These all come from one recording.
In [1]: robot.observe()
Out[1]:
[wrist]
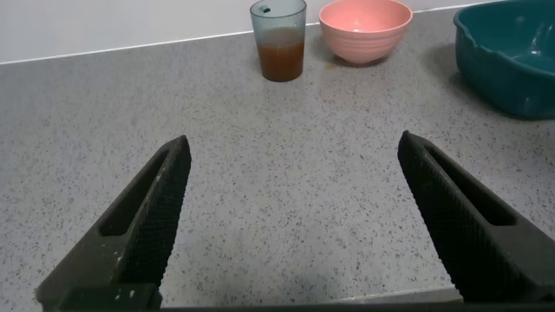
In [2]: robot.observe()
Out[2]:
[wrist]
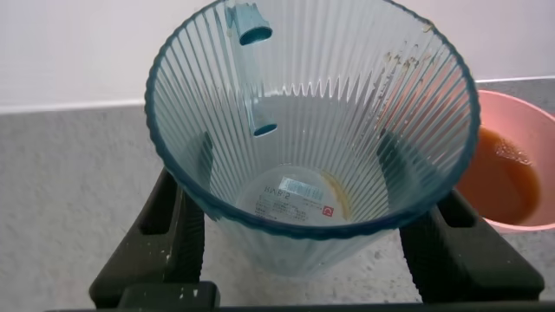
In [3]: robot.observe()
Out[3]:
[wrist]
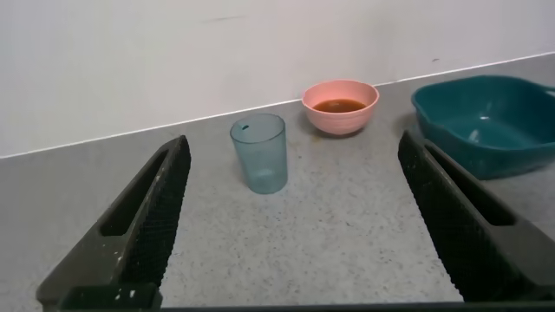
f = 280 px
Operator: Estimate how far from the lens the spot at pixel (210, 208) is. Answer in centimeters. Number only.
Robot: 45
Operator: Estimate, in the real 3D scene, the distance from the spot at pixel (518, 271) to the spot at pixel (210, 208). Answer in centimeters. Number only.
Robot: 42
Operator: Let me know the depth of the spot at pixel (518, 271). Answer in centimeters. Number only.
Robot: 6
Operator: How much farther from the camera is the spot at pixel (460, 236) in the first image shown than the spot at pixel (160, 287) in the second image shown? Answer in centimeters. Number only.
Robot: 2
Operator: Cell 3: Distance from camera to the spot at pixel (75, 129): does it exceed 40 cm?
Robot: Yes
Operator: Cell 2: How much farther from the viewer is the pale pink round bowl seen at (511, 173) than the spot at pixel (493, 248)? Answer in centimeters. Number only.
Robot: 22
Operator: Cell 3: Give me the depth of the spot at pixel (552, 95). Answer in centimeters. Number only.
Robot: 44
